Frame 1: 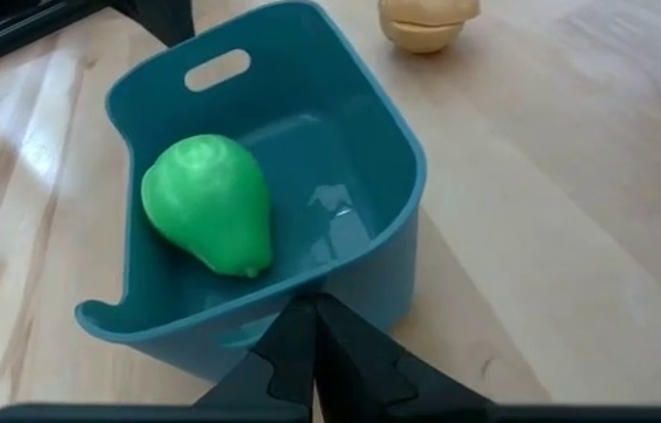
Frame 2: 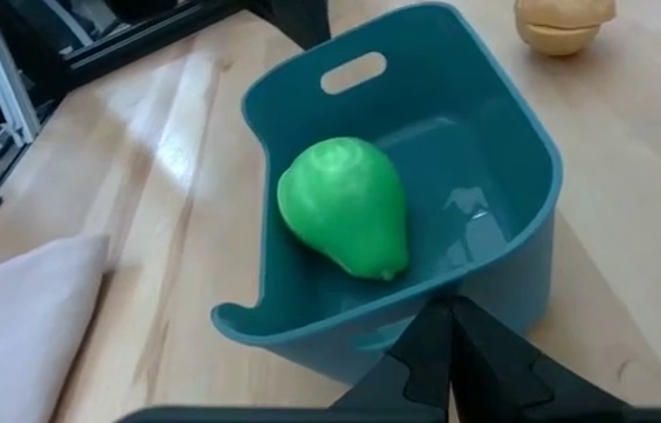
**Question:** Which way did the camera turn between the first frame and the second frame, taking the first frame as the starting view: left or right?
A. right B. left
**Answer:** B

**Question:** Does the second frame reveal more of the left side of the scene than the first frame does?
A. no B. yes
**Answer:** B

